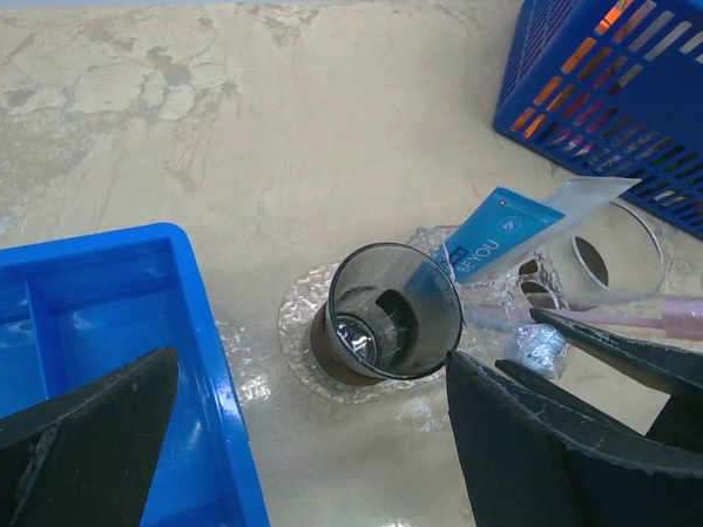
(1) How far from the tips of my gripper is the basket seen at [602, 90]? A rough figure will do.
Solution: 41 cm
